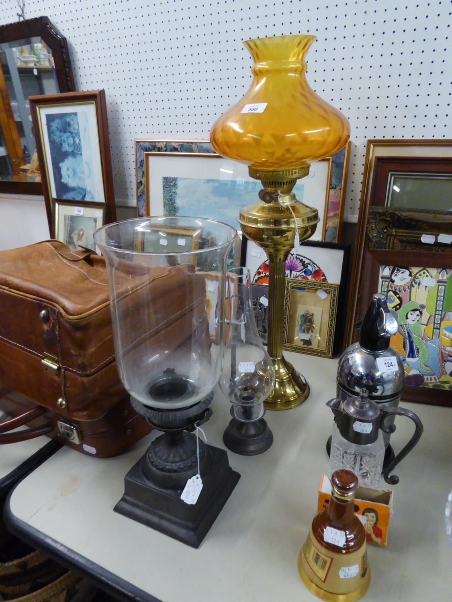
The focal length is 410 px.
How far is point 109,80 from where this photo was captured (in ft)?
3.96

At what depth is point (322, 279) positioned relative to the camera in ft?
3.42

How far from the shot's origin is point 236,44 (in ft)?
3.30

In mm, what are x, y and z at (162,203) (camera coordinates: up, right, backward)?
(293, -190, -1224)

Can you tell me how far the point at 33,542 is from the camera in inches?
25.4

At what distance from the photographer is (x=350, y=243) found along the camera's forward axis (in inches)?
41.0

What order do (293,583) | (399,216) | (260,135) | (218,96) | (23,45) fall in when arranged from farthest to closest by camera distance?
1. (23,45)
2. (218,96)
3. (399,216)
4. (260,135)
5. (293,583)

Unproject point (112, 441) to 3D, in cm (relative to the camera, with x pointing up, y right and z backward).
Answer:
(-26, -21, -77)

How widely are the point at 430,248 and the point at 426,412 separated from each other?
1.14 feet

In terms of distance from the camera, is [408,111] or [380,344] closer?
[380,344]

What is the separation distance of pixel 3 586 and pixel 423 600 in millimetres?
977

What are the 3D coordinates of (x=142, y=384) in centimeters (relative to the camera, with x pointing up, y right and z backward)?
(-14, -14, -69)

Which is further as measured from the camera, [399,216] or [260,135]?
[399,216]

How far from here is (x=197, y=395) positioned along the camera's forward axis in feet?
2.14

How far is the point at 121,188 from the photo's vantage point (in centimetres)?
133

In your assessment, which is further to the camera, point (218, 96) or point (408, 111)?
point (218, 96)

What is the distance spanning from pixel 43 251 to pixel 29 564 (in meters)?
0.80

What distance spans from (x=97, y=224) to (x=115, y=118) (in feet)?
1.08

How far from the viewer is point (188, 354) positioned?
0.73 m

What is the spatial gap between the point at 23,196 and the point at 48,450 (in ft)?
3.65

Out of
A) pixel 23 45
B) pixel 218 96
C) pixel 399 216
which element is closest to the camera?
pixel 399 216

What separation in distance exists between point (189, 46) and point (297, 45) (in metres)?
0.49

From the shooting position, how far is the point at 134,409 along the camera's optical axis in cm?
71
